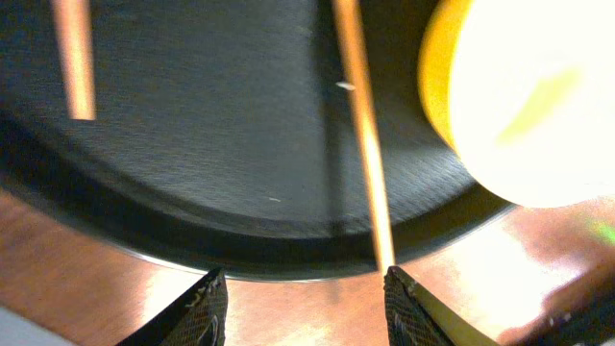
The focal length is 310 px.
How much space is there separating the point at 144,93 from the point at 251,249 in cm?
9.5

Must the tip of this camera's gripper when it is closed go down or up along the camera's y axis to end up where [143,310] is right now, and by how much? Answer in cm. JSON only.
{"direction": "down", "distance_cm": 4.9}

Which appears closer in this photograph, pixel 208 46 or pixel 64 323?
pixel 208 46

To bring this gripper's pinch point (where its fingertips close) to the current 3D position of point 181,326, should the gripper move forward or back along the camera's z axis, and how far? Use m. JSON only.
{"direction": "back", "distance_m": 0.033}

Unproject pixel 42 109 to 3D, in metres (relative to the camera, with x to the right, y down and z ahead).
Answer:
(-0.114, -0.028, 0.132)

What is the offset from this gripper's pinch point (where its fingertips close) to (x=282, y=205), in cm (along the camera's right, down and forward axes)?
(-1.3, -1.6, 7.9)

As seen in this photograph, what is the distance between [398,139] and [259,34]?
3.51 inches

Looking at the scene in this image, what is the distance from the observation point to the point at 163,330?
6.0cm

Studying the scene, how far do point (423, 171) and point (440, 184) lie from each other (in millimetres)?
16

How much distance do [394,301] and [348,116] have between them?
99 mm

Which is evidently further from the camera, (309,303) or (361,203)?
(309,303)

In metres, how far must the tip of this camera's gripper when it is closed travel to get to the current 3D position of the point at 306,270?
0.08

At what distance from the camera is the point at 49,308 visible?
0.17m

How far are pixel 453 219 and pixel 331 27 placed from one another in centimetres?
13.0

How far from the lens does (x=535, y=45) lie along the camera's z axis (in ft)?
0.51

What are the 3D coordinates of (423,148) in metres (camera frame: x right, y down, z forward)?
(0.065, -0.014, 0.176)

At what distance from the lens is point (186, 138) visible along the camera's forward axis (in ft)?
0.49

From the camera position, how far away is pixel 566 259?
245 millimetres

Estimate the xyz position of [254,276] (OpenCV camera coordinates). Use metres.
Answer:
(-0.029, 0.056, 0.169)

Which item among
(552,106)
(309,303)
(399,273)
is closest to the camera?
(399,273)

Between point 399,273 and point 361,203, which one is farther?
point 361,203

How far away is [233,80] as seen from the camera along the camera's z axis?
0.470 feet

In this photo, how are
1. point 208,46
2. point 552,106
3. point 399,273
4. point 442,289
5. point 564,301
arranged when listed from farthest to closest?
point 564,301 → point 442,289 → point 552,106 → point 208,46 → point 399,273

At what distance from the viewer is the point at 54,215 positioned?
133 mm

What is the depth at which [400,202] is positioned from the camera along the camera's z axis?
187mm

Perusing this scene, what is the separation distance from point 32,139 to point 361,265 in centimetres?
17.2

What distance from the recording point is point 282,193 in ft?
0.56
